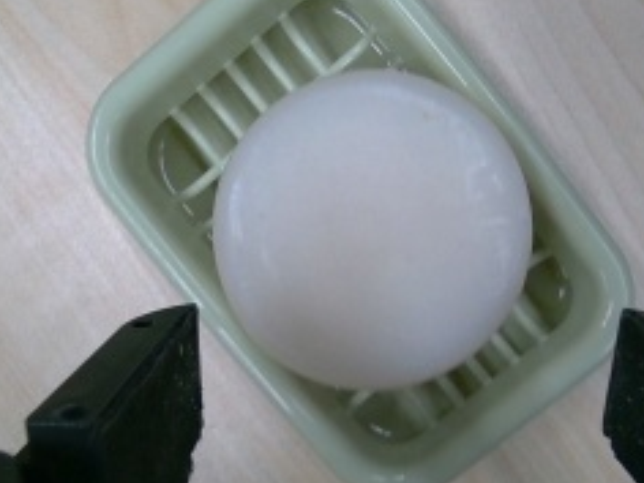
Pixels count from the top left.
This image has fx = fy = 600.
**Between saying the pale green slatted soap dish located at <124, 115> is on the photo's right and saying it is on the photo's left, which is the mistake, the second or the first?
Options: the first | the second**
the first

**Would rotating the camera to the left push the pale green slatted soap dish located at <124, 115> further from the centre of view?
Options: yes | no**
no

